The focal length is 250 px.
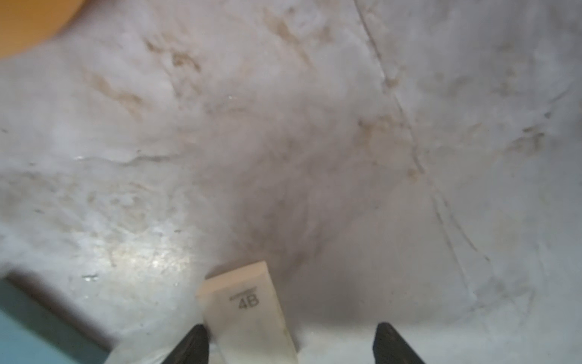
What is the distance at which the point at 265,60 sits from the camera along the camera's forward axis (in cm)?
7.9

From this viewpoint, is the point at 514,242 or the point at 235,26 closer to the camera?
the point at 235,26

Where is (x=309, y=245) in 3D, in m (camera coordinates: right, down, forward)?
(0.007, 0.022, 0.092)

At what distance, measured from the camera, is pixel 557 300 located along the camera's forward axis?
107 millimetres

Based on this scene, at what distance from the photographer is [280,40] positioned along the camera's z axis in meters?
0.08

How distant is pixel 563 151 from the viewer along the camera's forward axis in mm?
93

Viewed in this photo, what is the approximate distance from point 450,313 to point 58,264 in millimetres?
150

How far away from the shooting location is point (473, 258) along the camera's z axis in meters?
0.10

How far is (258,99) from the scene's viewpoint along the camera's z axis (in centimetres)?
8.1

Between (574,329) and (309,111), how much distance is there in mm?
152

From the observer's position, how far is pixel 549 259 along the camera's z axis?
102 millimetres

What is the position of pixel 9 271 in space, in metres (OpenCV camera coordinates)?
(-0.095, 0.028, 0.085)

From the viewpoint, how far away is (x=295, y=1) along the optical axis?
0.08m

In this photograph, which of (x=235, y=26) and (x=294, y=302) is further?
(x=294, y=302)

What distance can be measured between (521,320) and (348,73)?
12.4 cm

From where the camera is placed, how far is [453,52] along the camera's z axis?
0.271 feet

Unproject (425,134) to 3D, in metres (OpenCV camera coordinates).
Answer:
(0.046, -0.015, 0.087)

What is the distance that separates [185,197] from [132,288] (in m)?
0.04

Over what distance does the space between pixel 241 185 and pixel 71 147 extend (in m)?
0.05

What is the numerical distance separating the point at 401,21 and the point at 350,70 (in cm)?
2.0
